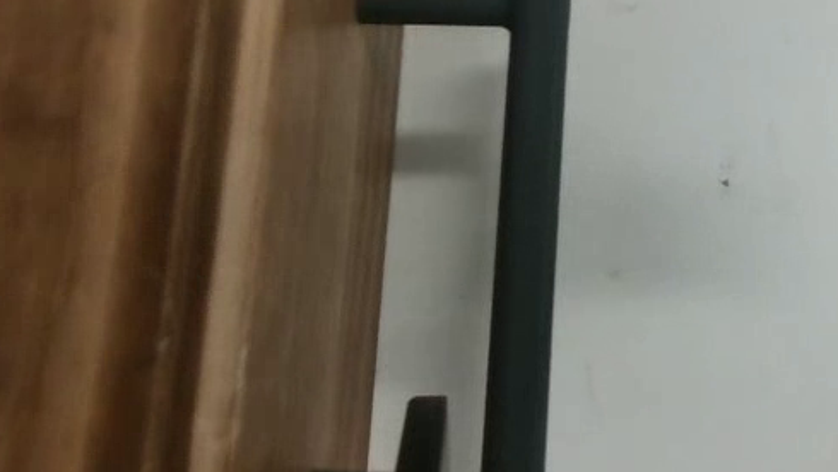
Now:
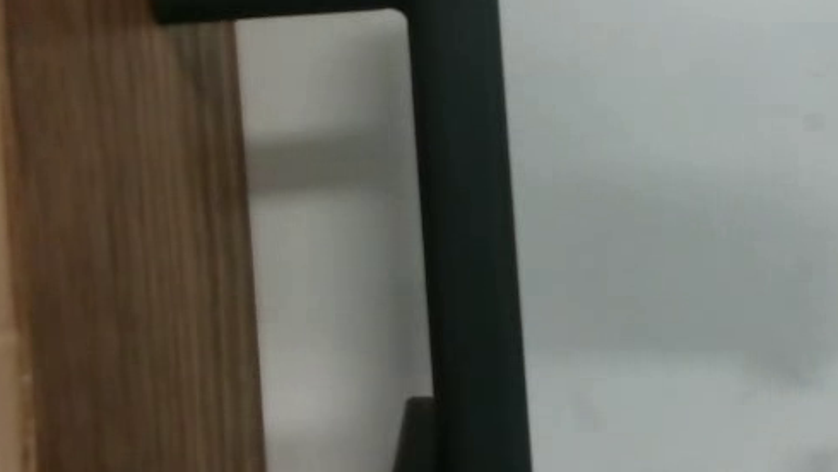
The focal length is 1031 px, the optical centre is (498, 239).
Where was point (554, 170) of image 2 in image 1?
out of view
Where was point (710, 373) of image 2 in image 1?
out of view
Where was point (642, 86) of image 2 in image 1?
out of view
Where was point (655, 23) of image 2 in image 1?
out of view
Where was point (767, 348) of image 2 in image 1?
out of view
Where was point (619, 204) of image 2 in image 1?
out of view
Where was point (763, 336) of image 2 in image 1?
out of view
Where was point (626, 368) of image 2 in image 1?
out of view
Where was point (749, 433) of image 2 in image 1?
out of view
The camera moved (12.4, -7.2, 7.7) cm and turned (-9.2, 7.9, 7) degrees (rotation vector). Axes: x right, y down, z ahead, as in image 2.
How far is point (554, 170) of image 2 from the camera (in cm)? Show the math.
Same point in image 1: out of view, so can't triangulate
Estimated depth ≈ 24.2 cm
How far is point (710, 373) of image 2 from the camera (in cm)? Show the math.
Same point in image 1: out of view, so can't triangulate
Estimated depth ≈ 24.0 cm
